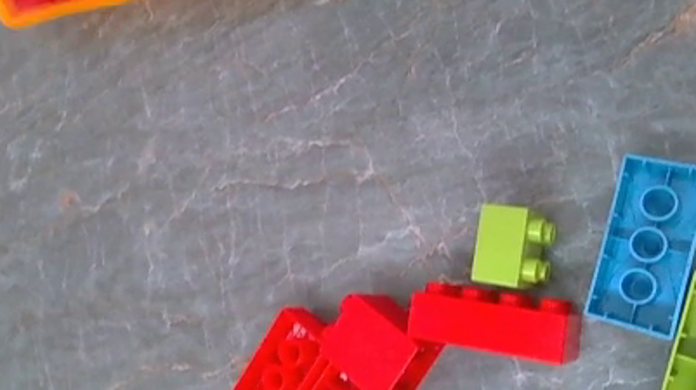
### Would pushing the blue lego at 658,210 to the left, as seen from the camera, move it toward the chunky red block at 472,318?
yes

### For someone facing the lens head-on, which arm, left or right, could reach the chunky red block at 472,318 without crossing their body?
left

